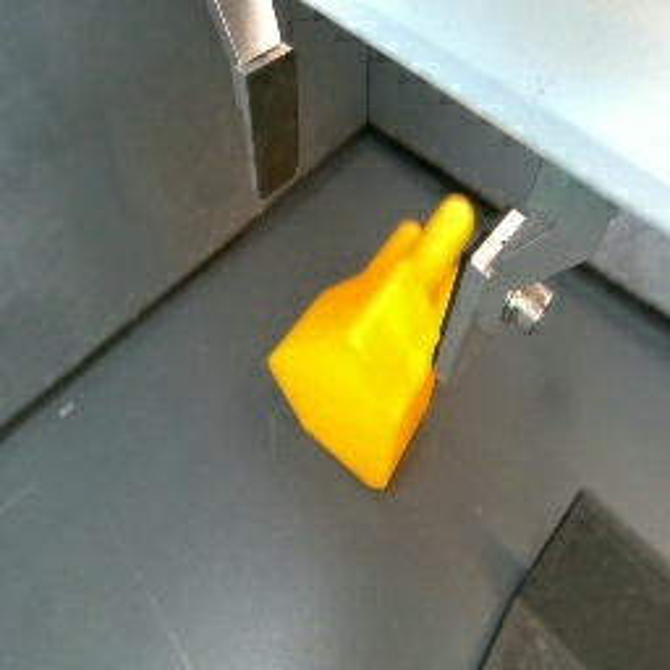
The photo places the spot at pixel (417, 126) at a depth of 28.6 cm.
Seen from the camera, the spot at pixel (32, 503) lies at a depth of 18.7 cm.
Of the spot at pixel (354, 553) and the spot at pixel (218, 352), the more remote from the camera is the spot at pixel (218, 352).
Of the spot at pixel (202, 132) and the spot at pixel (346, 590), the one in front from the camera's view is the spot at pixel (346, 590).
